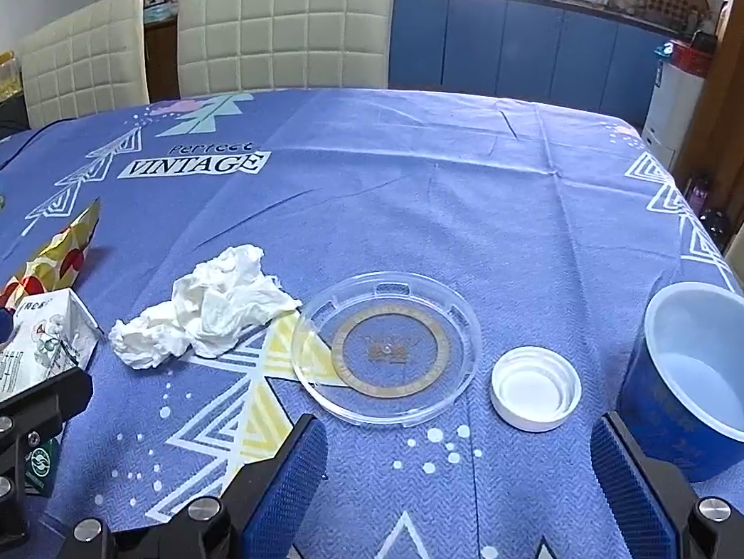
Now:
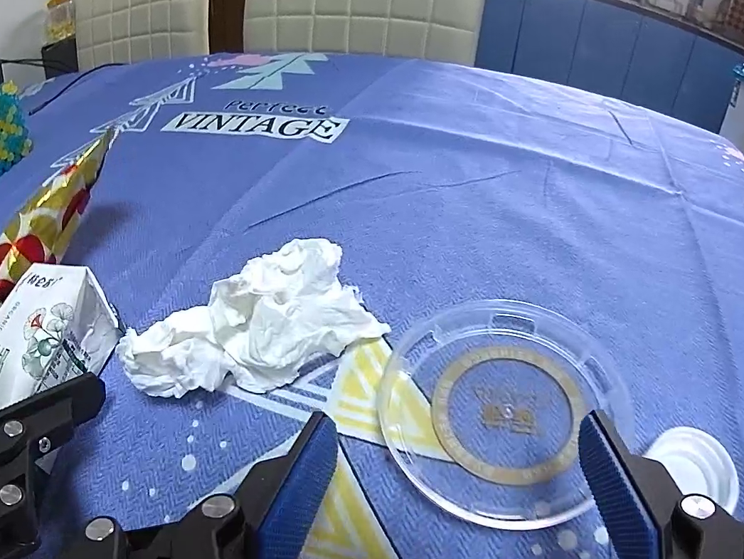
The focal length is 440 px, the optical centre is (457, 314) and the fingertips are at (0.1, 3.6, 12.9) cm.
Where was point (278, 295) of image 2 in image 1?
[219, 287]
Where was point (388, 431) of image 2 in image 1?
[301, 371]
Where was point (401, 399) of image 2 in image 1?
[310, 349]
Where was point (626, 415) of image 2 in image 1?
[479, 344]
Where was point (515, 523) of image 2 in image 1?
[393, 424]
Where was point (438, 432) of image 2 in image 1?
[336, 368]
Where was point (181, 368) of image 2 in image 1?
[157, 341]
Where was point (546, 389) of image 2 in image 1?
[418, 332]
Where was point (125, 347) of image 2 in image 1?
[115, 333]
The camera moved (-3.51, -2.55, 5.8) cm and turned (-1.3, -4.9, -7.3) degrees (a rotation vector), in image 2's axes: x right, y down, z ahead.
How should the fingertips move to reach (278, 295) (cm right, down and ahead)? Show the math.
Match in image 1: (219, 287)
Lens distortion: too large to triangulate
Depth by eye ≈ 14.8 cm
Right of the camera ≈ -6.4 cm
Down from the camera ≈ -0.7 cm
From the fingertips = (right, down, depth) - fingertips = (-6.4, -0.7, 14.8) - (0.1, 3.6, 12.9) = (-6.5, -4.3, 1.9) cm
Between the fingers? no
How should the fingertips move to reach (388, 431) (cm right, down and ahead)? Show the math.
Match in image 1: (301, 371)
Lens distortion: small
With the camera's turn undone = (301, 371) rotated by (1.3, 4.9, 7.3) degrees = (337, 342)
Shift in y = 342 - 431 = -89 px
Pixels from centre = 342 - 314 = 28 px
Depth = (focal length × move down - pixels from centre × move ahead) / shift = (440 × (-2.55) - 28 × 5.8) / (-89) = (-1122 - 162.4) / (-89) = -1284.4 / (-89) = 14.4 cm
Right of the camera ≈ -2.3 cm
Down from the camera ≈ 4.0 cm
From the fingertips = (right, down, depth) - fingertips = (-2.3, 4.0, 14.4) - (0.1, 3.6, 12.9) = (-2.4, 0.4, 1.5) cm
Between the fingers? maybe
